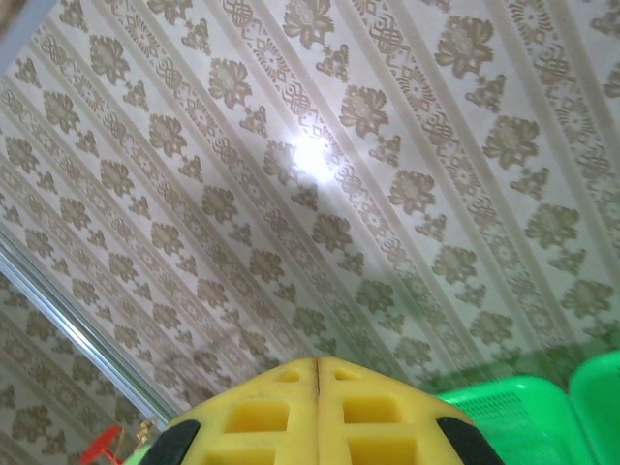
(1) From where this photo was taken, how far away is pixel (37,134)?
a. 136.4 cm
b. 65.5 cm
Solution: b
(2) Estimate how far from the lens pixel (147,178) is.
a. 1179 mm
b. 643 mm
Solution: b
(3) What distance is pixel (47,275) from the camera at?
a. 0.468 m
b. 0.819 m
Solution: b
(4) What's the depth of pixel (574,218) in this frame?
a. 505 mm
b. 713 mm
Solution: a
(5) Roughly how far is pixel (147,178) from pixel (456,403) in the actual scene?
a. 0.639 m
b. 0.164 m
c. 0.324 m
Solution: a
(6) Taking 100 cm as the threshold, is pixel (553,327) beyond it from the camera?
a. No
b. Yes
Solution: a
